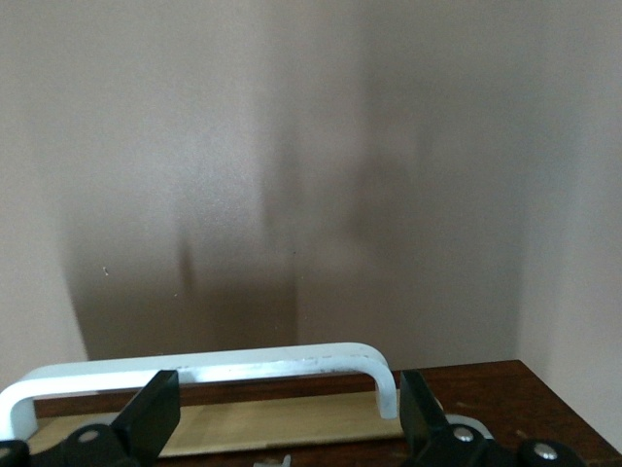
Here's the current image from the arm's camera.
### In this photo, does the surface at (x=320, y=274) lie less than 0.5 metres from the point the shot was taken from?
Yes

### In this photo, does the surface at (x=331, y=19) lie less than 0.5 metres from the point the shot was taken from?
Yes

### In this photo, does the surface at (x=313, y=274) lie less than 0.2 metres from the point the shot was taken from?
No

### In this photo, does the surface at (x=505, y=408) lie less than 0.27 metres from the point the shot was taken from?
Yes

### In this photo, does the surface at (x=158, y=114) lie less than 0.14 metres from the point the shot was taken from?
No

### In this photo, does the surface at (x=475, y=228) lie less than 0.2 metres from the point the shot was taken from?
No

